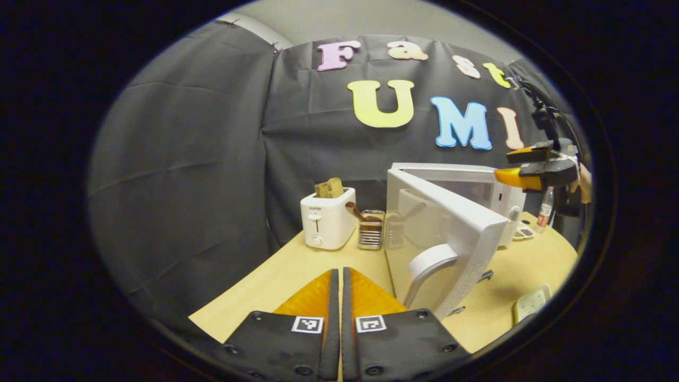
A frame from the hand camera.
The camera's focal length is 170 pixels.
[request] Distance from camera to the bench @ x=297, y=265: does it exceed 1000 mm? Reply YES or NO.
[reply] NO
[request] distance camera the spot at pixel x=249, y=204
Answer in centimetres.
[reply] 77.0 cm.
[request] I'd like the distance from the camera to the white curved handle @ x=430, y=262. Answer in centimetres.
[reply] It's roughly 11.0 cm from the lens.
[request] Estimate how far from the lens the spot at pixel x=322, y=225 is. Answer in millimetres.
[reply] Estimated at 487 mm.
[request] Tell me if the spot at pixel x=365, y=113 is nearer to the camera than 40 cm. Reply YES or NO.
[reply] NO
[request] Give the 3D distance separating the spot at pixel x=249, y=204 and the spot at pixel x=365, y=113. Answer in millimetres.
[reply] About 783 mm.
